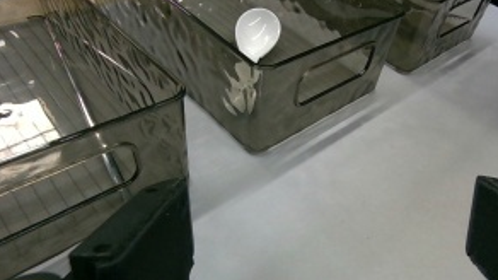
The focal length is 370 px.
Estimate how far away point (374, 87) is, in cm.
34.2
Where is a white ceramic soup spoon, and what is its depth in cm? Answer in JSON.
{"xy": [258, 29], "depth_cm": 35.0}
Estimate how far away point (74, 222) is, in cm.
19.3
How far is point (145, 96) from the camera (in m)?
0.238
